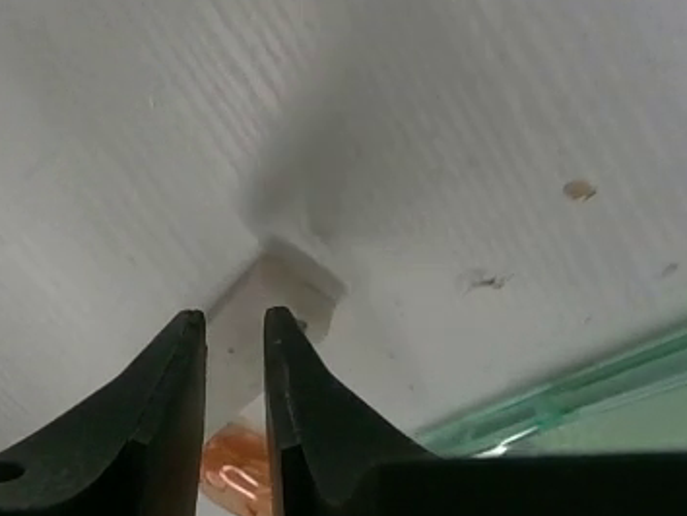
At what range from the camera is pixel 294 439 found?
85 millimetres

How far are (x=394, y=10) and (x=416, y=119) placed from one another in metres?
0.021

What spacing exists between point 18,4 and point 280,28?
54 millimetres

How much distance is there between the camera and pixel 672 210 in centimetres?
14.8

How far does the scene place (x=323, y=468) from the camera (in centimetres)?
7.5

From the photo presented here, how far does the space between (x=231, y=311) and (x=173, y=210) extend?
2.6 cm

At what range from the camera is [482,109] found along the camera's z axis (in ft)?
0.469

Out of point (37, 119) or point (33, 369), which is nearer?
point (37, 119)

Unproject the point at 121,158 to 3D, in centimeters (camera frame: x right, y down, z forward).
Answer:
(-4.8, -2.2, 16.1)

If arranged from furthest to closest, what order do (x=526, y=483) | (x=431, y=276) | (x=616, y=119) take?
1. (x=431, y=276)
2. (x=616, y=119)
3. (x=526, y=483)

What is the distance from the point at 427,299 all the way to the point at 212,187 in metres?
0.052

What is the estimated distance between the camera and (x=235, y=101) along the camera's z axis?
0.491ft

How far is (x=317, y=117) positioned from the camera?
0.488 feet

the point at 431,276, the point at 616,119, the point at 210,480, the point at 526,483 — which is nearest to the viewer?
the point at 526,483

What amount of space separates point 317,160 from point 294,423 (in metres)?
0.075

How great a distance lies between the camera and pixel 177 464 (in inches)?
3.97

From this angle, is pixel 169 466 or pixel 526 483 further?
pixel 169 466

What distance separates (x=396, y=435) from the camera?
0.089m

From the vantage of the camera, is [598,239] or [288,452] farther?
[598,239]

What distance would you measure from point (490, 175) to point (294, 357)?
5.8cm

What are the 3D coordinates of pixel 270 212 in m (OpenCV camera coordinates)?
(-0.016, -0.010, 0.163)

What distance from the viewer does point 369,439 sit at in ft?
0.280

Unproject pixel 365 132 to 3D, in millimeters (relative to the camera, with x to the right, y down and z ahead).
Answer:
(4, -24, 149)
